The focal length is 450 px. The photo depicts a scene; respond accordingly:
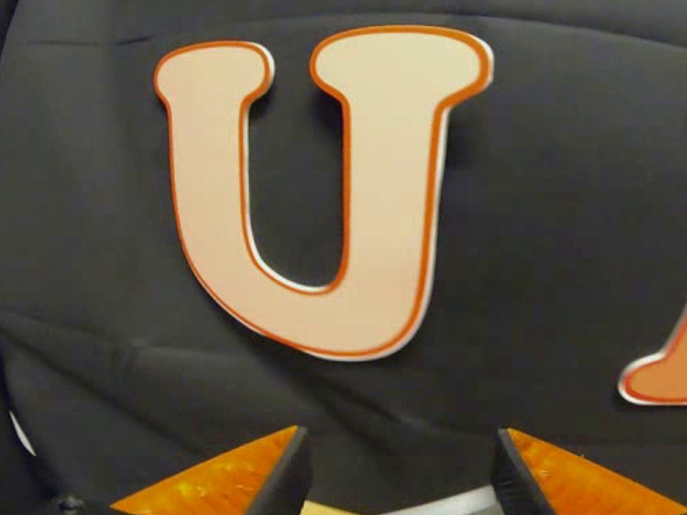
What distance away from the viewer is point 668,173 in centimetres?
24.5

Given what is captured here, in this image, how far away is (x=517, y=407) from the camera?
34.2 cm

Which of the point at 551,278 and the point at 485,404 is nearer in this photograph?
the point at 551,278

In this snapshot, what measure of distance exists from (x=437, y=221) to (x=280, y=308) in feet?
0.573

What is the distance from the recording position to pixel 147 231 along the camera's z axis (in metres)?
0.453

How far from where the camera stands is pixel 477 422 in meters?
0.363

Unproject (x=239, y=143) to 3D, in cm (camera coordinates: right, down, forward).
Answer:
(-9.7, -11.6, 38.3)

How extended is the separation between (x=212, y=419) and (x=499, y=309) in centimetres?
37.2

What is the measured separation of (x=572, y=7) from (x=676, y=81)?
10.0cm

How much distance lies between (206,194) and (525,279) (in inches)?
11.86

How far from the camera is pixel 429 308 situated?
349mm

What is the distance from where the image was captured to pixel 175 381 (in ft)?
1.595

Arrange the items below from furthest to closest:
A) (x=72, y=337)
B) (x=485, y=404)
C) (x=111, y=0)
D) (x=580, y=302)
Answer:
(x=72, y=337)
(x=111, y=0)
(x=485, y=404)
(x=580, y=302)

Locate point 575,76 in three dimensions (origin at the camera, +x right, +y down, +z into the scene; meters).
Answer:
(0.161, -0.146, 0.255)

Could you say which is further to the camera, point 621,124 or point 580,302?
point 580,302

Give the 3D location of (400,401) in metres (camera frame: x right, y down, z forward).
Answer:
(0.050, 0.154, 0.388)

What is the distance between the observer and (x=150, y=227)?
45.1 cm

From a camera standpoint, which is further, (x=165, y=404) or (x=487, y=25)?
(x=165, y=404)

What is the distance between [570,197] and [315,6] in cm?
28.1

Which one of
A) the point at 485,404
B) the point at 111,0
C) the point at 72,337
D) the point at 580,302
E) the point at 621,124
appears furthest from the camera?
the point at 72,337

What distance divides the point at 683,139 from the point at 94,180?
1.899 ft

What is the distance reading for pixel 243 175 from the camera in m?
0.389

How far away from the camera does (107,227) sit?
46.2 cm
